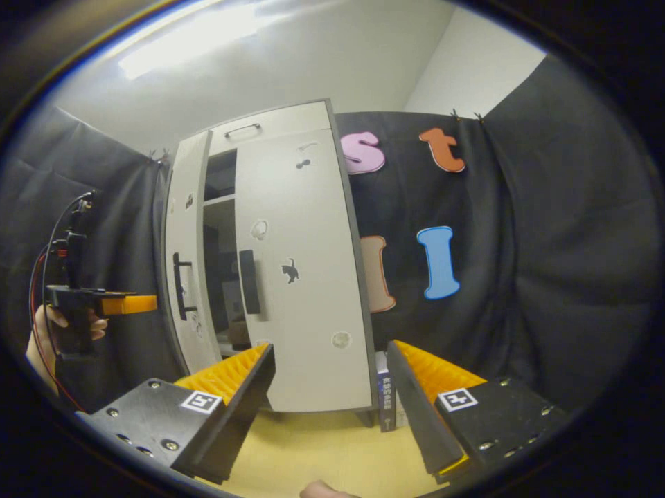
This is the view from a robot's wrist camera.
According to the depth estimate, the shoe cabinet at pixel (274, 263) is 47 cm from the camera.
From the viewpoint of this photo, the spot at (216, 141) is 54 cm away.
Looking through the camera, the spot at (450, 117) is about 84 cm away.
